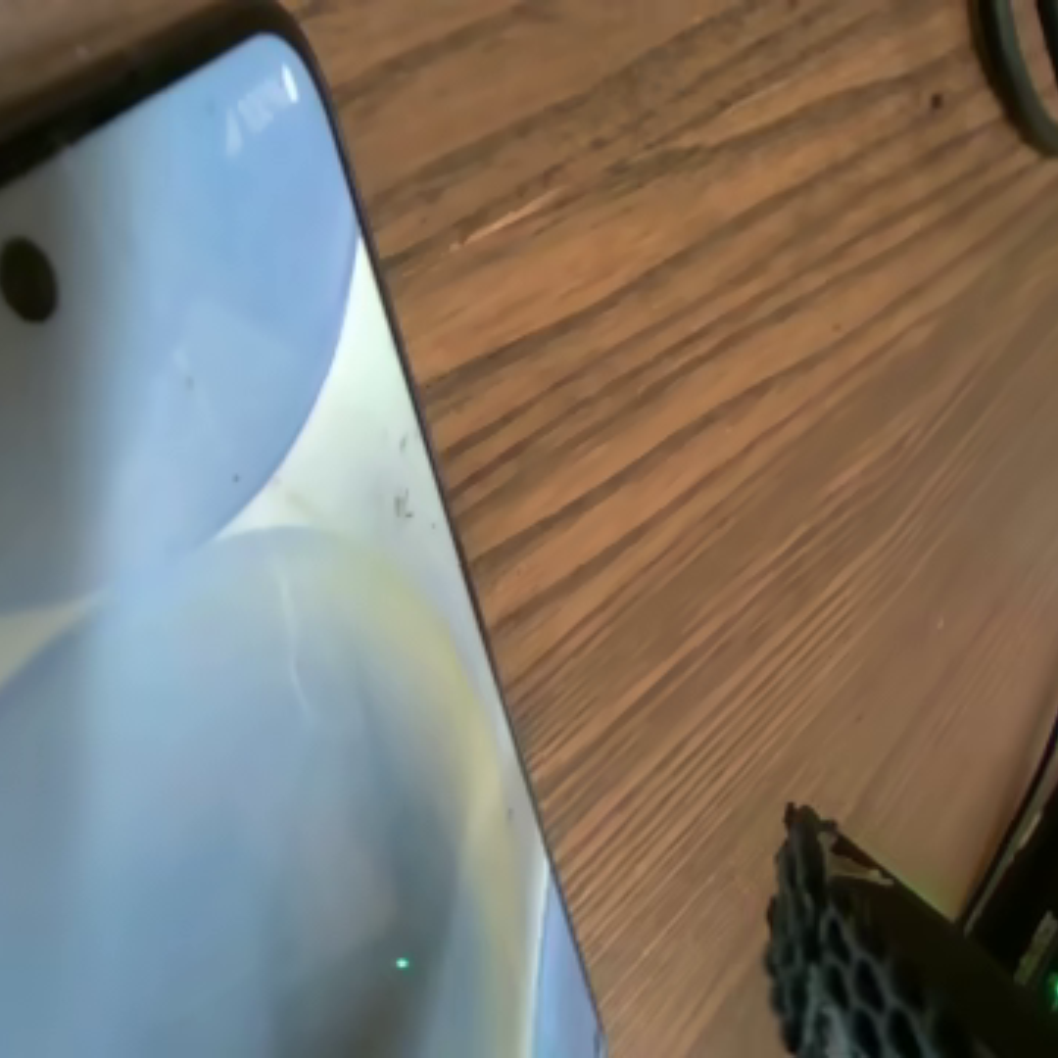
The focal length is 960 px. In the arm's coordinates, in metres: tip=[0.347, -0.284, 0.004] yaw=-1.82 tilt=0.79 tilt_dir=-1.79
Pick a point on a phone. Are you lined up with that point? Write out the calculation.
Phone: at (63, 768)
Spot straight below the gripper: (427, 786)
Error right in the picture ≈ -0.036 m
Error up in the picture ≈ 0.026 m
Picture right, in the arm's axes = (cos(yaw), sin(yaw)) = (cos(-1.82), sin(-1.82)) = (-0.247, -0.969)
Picture up, in the arm's axes = (-sin(yaw), cos(yaw)) = (0.969, -0.247)
Move = error right · picture right + error up · picture up = -0.036 · (-0.247, -0.969) + 0.026 · (0.969, -0.247) = (0.034, 0.028) m
Goal = tip + move = (0.347, -0.284) + (0.034, 0.028) = (0.381, -0.256) m
Distance to move = √(0.034² + 0.028²) = 0.044 m
Lined up (within 0.02 m)? 0.044 ≥ 0.02, so no
